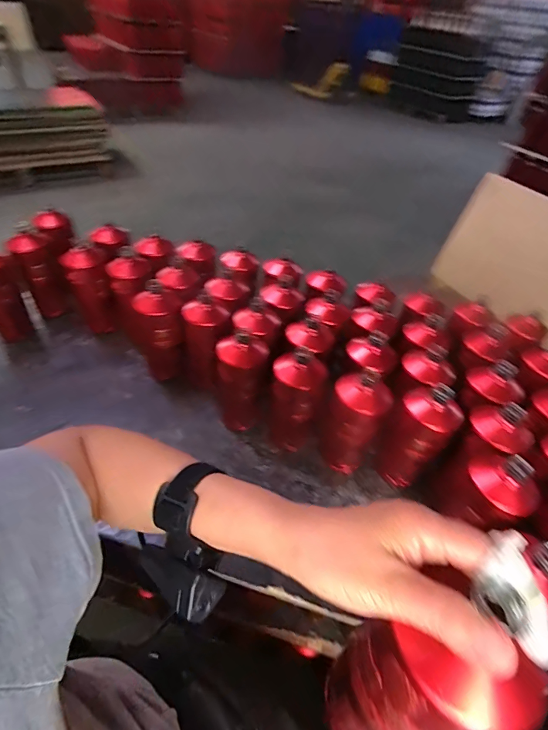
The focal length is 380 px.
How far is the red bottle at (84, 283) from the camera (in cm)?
81.4
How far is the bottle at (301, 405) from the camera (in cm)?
65.4
